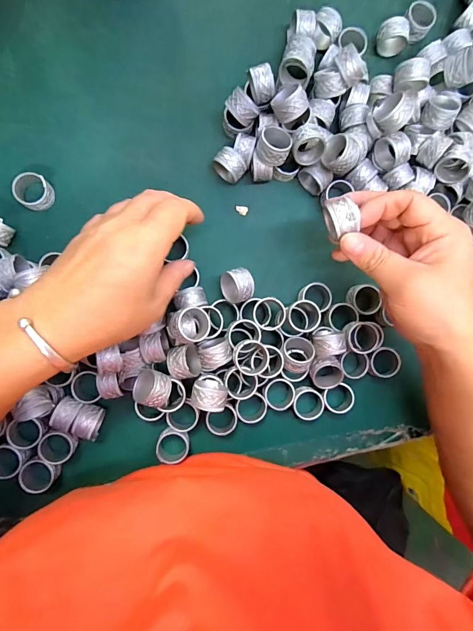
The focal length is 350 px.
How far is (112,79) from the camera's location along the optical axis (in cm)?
30.5

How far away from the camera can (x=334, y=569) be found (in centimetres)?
18.1

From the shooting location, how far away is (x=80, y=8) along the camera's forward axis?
30.3 cm

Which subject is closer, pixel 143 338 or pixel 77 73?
pixel 143 338

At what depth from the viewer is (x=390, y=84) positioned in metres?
0.305

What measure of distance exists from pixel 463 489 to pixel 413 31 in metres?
0.400

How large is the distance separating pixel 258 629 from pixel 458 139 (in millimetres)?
377

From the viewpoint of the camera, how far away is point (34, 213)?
299 mm

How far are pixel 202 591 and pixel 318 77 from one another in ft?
1.221

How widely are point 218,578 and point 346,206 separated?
230 millimetres

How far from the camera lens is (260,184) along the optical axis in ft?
1.050

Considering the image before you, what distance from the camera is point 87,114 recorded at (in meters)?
0.303

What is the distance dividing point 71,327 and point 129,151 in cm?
19.4

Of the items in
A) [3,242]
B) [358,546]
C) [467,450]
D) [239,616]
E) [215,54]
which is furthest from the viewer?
[215,54]

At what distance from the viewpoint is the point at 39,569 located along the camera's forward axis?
0.540 ft

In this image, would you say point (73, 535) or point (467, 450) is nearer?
point (73, 535)

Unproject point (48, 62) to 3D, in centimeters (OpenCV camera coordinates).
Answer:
(-16.3, -21.8, 29.8)

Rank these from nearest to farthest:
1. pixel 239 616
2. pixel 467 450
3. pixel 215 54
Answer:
pixel 239 616 < pixel 467 450 < pixel 215 54

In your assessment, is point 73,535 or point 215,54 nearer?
point 73,535

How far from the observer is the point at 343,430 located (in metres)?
0.323

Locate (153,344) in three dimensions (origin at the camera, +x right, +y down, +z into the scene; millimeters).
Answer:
(-65, 22, 267)

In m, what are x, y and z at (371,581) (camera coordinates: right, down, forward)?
(0.068, 0.134, 0.174)

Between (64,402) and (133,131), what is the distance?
24.1 cm
